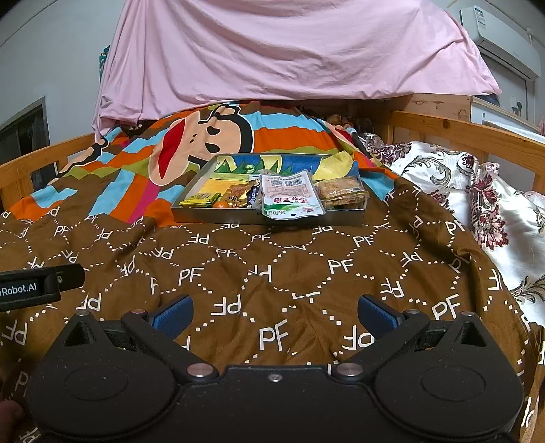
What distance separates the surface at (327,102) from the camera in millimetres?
In camera coordinates, the surface at (327,102) has a depth of 816 millimeters.
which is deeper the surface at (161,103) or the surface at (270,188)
In terms of distance to the camera, between the surface at (161,103) and the surface at (270,188) the larger belongs to the surface at (161,103).
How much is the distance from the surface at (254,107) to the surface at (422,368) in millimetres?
The real-world distance between the surface at (254,107) and the surface at (422,368) is approximately 825 millimeters.
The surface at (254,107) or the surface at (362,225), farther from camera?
Ranking the surface at (254,107) and the surface at (362,225) by depth, the farther comes out as the surface at (254,107).
